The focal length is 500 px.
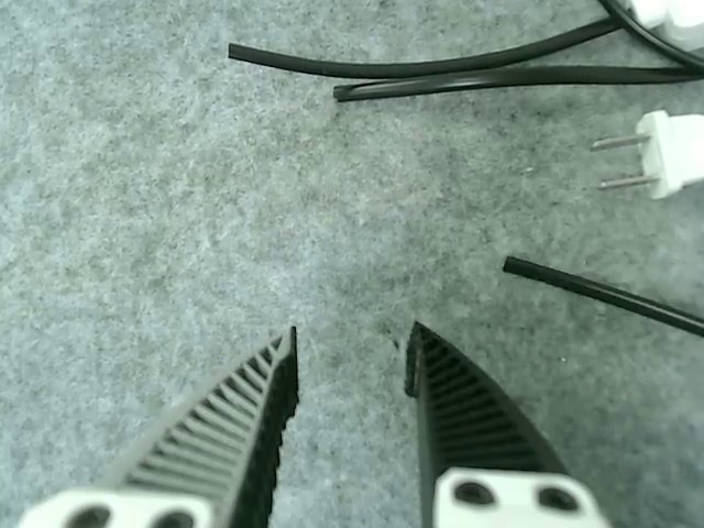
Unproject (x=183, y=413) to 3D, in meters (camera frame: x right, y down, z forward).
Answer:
(-0.032, 0.028, 0.095)

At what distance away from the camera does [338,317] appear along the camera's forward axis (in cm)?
16.1

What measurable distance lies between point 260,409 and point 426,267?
0.264 feet

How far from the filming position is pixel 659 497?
0.137 m

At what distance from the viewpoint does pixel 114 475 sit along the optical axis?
8.0cm

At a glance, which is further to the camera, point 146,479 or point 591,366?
point 591,366

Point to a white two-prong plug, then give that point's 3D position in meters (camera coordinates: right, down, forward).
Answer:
(671, 153), at (0.091, -0.031, 0.141)

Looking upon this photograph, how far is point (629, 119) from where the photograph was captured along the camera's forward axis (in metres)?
0.158

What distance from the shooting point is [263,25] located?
18.7cm

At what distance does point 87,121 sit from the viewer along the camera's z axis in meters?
0.190

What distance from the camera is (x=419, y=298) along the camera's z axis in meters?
0.158

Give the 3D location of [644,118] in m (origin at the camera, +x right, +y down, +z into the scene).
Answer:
(0.088, -0.043, 0.149)

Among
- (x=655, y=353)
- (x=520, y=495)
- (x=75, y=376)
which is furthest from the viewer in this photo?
(x=75, y=376)

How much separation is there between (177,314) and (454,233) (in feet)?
0.318

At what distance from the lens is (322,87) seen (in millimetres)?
178

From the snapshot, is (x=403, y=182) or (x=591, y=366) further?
(x=403, y=182)

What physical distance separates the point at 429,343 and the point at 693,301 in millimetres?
83
